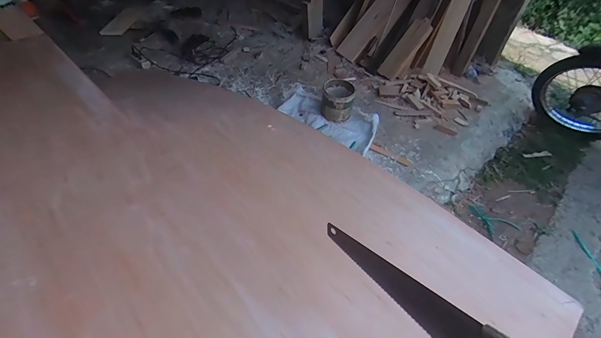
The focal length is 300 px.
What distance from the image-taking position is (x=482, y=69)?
2037 mm

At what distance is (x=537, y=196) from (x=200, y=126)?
1.624m

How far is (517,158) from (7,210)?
221.3cm

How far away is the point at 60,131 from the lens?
111.0 centimetres

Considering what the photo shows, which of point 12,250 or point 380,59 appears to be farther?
point 380,59

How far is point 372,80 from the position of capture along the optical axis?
1960 millimetres

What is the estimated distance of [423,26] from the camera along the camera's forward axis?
182.3cm

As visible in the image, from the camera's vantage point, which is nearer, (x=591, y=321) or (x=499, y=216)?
(x=591, y=321)

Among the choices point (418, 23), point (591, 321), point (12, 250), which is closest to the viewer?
point (12, 250)

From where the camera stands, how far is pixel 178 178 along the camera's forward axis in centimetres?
93.5

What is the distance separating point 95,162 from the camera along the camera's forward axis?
990mm

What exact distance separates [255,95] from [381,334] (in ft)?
5.017

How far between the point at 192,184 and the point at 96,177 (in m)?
0.310

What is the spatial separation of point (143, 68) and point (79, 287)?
66.53 inches

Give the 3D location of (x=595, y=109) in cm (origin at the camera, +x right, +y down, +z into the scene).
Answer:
(162.9, -32.8, 167.5)

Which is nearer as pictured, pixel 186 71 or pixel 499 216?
pixel 499 216

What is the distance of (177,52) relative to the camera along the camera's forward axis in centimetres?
211.1

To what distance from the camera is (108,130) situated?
1.092 metres

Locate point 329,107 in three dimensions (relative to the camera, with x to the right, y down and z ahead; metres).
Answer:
(0.158, -0.334, 1.642)

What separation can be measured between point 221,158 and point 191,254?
0.346 m

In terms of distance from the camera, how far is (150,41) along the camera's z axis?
7.064ft

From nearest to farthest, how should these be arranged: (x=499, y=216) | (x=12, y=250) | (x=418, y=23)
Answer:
(x=12, y=250), (x=499, y=216), (x=418, y=23)

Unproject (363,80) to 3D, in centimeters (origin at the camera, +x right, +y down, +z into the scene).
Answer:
(40.5, -57.2, 195.2)
